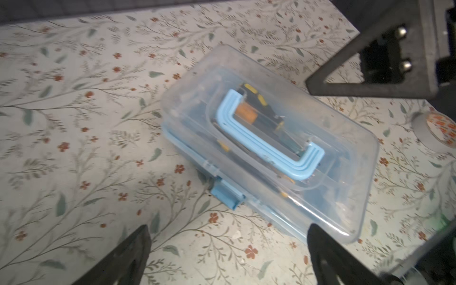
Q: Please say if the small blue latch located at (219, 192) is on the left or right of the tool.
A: left
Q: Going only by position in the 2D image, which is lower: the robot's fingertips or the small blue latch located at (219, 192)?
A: the robot's fingertips
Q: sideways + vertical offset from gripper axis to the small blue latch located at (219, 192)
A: left 1.2 cm and down 9.5 cm
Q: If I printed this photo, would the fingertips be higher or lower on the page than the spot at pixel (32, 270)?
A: higher
